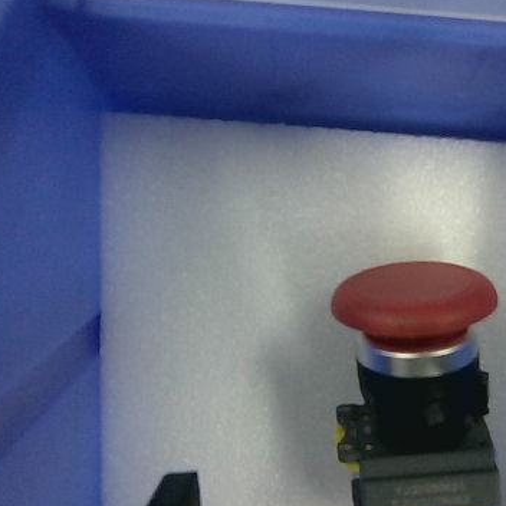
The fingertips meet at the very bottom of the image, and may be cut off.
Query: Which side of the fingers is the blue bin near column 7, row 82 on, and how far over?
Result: 7.2 centimeters to the left.
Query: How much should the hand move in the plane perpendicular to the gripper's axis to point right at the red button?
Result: 0.2 centimeters to the right, then 4.5 centimeters up.
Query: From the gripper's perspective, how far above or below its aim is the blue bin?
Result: 9.0 centimeters up.
